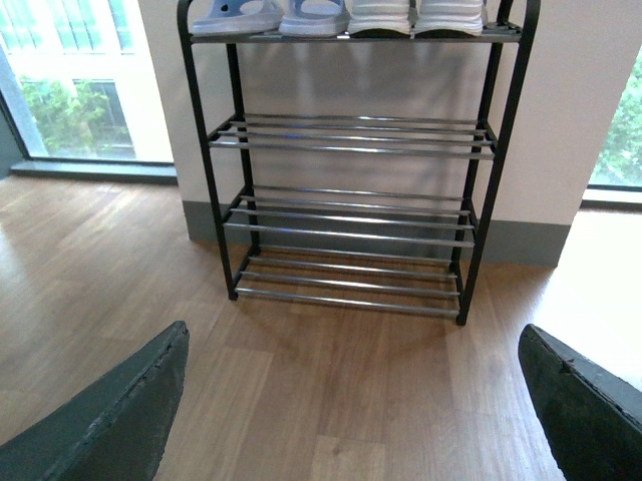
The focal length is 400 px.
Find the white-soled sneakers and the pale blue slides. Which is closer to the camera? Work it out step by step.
White-soled sneakers: pixel (441, 18), depth ≈ 53.3 cm
Pale blue slides: pixel (271, 17), depth ≈ 62.5 cm
Comparison: 53.3 < 62.5
Closer: white-soled sneakers
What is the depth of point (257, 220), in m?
1.052
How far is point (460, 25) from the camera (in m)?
0.529
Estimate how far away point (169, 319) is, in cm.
90.6
